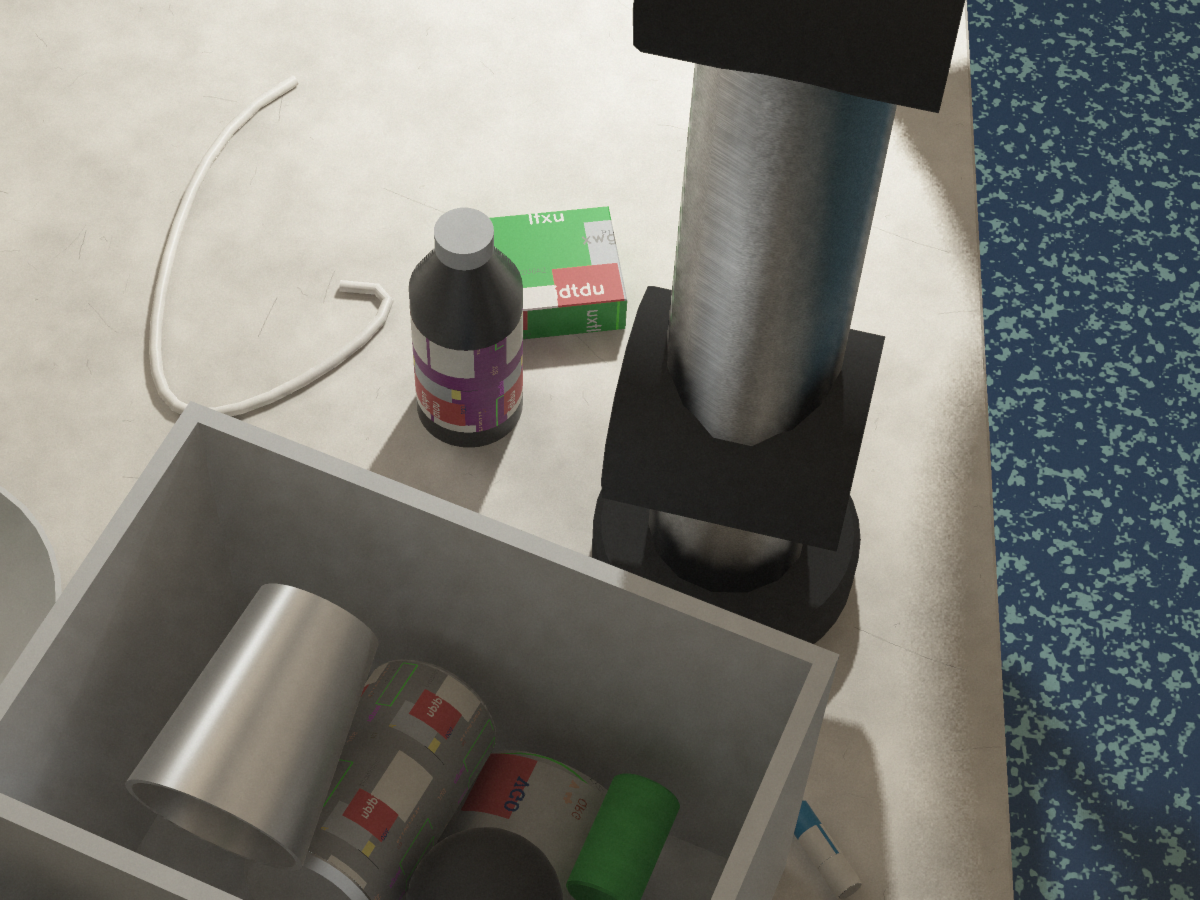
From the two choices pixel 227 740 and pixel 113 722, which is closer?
pixel 227 740

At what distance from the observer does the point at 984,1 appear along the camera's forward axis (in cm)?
247.2

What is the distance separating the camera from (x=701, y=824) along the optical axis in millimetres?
1046

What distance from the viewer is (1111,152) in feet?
7.713

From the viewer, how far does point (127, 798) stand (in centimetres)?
102.1

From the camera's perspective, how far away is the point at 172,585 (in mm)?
978

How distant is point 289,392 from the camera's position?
1210mm

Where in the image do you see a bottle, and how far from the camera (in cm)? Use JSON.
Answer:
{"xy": [467, 333], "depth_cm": 111.1}

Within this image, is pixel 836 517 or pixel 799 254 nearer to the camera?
pixel 799 254

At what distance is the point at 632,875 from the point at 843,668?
0.723ft

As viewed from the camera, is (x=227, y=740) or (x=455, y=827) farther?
(x=455, y=827)

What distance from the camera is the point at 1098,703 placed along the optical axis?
1.980 meters

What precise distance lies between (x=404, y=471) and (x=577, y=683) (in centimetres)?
24.5

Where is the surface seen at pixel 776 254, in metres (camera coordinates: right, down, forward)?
(0.072, -0.080, 0.891)

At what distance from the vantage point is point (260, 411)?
3.960 ft

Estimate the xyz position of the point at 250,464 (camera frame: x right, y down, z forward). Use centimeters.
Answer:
(-15.2, 0.6, 94.8)

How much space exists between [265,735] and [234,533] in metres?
0.167

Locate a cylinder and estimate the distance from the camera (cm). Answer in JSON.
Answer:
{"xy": [624, 840], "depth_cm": 95.8}

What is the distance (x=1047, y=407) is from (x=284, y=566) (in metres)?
1.295
